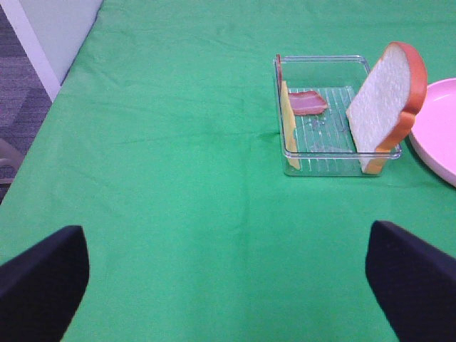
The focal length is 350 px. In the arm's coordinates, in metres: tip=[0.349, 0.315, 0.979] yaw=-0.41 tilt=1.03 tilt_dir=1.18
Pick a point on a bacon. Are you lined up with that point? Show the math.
Bacon: pixel (306, 102)
Where the gripper would land, going straight down: below the picture
Gap right in the picture ~ 0.115 m
Gap up in the picture ~ 0.331 m
Picture right, in the arm's axes = (cos(yaw), sin(yaw)) = (cos(-0.41), sin(-0.41)) = (0.917, -0.399)
Picture up, in the arm's axes = (-sin(yaw), cos(yaw)) = (0.399, 0.917)
Move = gap right * picture right + gap up * picture up = 0.115 * (0.917, -0.399) + 0.331 * (0.399, 0.917) = (0.238, 0.258) m
Goal = tip + move = (0.349, 0.315) + (0.238, 0.258) = (0.587, 0.573) m
Distance to move = sqrt(0.238**2 + 0.258**2) = 0.351 m
Lined up (within 0.02 m)? 0.351 >= 0.02, so no
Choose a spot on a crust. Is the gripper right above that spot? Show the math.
Crust: pixel (418, 75)
Where the gripper would land, going straight down: below the picture
Gap right in the picture ~ 0.193 m
Gap up in the picture ~ 0.236 m
Picture right, in the arm's axes = (cos(yaw), sin(yaw)) = (cos(-0.41), sin(-0.41)) = (0.917, -0.399)
Picture up, in the arm's axes = (-sin(yaw), cos(yaw)) = (0.399, 0.917)
Move = gap right * picture right + gap up * picture up = 0.193 * (0.917, -0.399) + 0.236 * (0.399, 0.917) = (0.271, 0.139) m
Goal = tip + move = (0.349, 0.315) + (0.271, 0.139) = (0.620, 0.454) m
Distance to move = sqrt(0.271**2 + 0.139**2) = 0.305 m
Lined up (within 0.02 m)? 0.305 >= 0.02, so no
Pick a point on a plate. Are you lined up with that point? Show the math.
Plate: pixel (432, 135)
Where the gripper would land, going straight down: below the picture
Gap right in the picture ~ 0.271 m
Gap up in the picture ~ 0.263 m
Picture right, in the arm's axes = (cos(yaw), sin(yaw)) = (cos(-0.41), sin(-0.41)) = (0.917, -0.399)
Picture up, in the arm's axes = (-sin(yaw), cos(yaw)) = (0.399, 0.917)
Move = gap right * picture right + gap up * picture up = 0.271 * (0.917, -0.399) + 0.263 * (0.399, 0.917) = (0.353, 0.133) m
Goal = tip + move = (0.349, 0.315) + (0.353, 0.133) = (0.702, 0.448) m
Distance to move = sqrt(0.353**2 + 0.133**2) = 0.377 m
Lined up (within 0.02 m)? 0.377 >= 0.02, so no
